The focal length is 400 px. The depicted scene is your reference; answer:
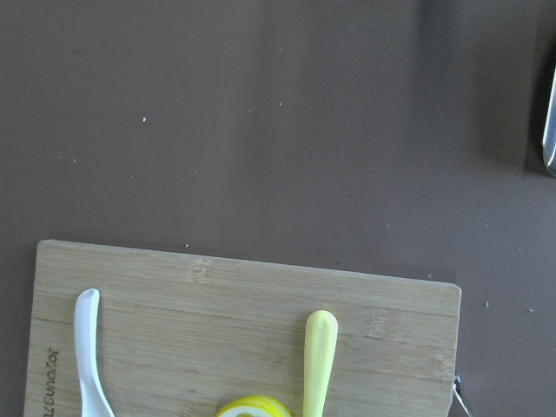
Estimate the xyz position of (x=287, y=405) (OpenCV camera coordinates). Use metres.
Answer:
(0.006, 0.144, 0.291)

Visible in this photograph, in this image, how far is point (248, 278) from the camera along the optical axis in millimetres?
299

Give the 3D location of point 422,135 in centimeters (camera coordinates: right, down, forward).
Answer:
(10.5, -5.2, 29.5)

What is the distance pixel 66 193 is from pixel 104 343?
0.431 ft

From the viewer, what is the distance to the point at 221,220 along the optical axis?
0.32m

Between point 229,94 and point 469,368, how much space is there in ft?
0.90

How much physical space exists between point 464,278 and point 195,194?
214 millimetres

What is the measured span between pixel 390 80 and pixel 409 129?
1.55 inches

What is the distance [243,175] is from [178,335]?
0.13 meters

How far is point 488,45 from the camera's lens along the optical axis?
288mm

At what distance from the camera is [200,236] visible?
1.061 feet

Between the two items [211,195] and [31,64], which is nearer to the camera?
[211,195]

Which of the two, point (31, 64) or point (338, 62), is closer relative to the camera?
point (338, 62)

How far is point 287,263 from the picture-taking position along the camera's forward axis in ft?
1.02

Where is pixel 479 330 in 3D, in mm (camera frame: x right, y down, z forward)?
(143, 88, 286)

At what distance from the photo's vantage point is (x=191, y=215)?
325 millimetres

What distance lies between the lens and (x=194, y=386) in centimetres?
30.4

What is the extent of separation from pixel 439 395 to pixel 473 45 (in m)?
0.25

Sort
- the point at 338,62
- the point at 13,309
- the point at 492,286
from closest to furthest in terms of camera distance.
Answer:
the point at 492,286 < the point at 338,62 < the point at 13,309

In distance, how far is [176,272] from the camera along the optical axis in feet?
1.01

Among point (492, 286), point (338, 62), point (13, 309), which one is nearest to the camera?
point (492, 286)

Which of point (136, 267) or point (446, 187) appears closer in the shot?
point (446, 187)

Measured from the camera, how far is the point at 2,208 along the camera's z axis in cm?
35.7
